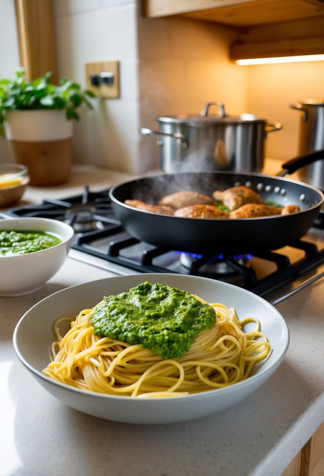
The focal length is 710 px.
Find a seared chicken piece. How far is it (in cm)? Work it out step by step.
Position in the image: (201, 211)
Opposite edges: (174, 211), (228, 213)
Apparent size = √((228 - 174)² + (213 - 211)²) = 54 px
Real size ≈ 7.9 cm
Depth = focal length × real size / apparent size = 710 × 7.9 / 54 = 103.9 cm
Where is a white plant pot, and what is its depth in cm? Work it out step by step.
Position in the image: (41, 143)
Opposite edges: (24, 110), (61, 183)
Apparent size = √((61 - 24)² + (183 - 110)²) = 82 px
Real size ≈ 16.7 cm
Depth = focal length × real size / apparent size = 710 × 16.7 / 82 = 144.6 cm
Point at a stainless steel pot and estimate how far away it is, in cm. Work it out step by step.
Position in the image: (212, 141)
Opposite edges: (140, 132), (280, 128)
Apparent size = √((280 - 140)² + (132 - 128)²) = 140 px
Real size ≈ 26.2 cm
Depth = focal length × real size / apparent size = 710 × 26.2 / 140 = 132.9 cm
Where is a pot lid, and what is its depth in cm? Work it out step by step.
Position in the image: (210, 117)
Opposite edges: (156, 118), (268, 119)
Apparent size = √((268 - 156)² + (119 - 118)²) = 112 px
Real size ≈ 21.6 cm
Depth = focal length × real size / apparent size = 710 × 21.6 / 112 = 136.9 cm
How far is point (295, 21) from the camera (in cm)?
148.3
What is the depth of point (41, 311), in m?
0.814
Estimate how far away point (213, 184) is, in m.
1.203
